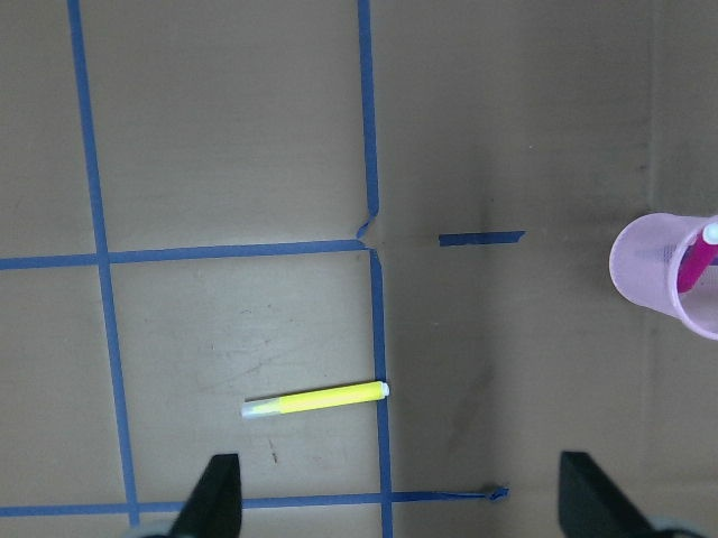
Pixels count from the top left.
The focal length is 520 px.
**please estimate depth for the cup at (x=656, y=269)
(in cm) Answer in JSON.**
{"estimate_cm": 37.6}

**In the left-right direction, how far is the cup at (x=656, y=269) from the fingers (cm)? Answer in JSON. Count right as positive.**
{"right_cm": 20.1}

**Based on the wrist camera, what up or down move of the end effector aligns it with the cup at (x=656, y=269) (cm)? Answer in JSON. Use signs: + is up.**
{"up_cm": 3.6}

